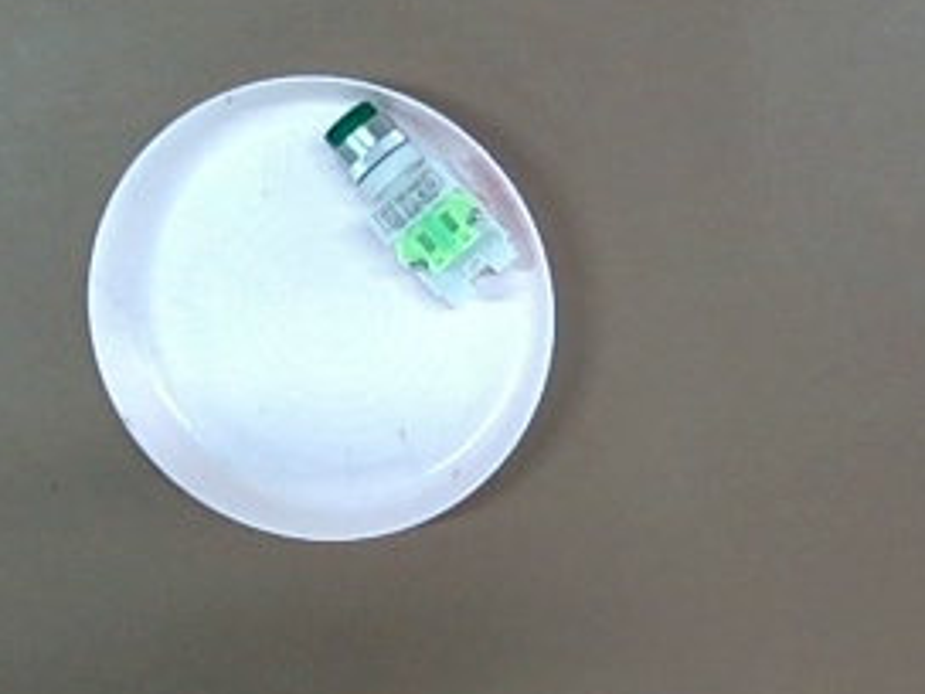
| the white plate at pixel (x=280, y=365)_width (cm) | 18.6 |
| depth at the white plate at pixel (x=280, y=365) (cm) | 54.2 |
